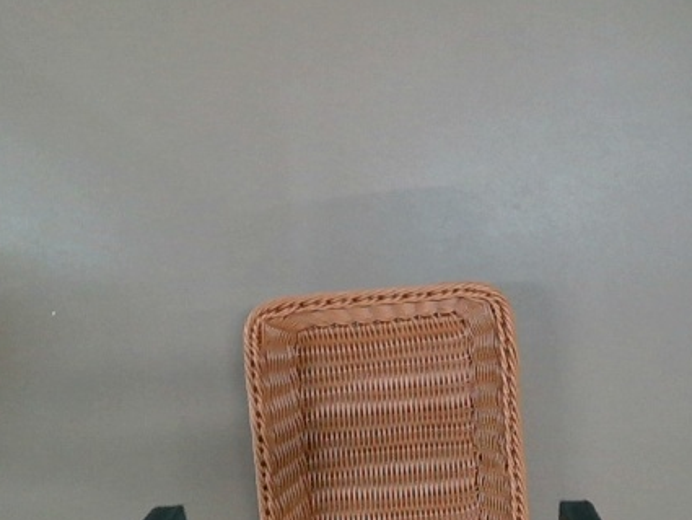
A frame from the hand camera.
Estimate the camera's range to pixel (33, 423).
About 0.671 m
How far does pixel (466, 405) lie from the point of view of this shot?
About 0.612 m
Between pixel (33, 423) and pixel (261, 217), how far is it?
About 0.315 m
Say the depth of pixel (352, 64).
About 0.631 m
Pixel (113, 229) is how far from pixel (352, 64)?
About 0.290 m
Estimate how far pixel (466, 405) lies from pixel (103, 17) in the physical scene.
About 0.528 m
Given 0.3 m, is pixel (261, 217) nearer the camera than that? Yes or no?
No
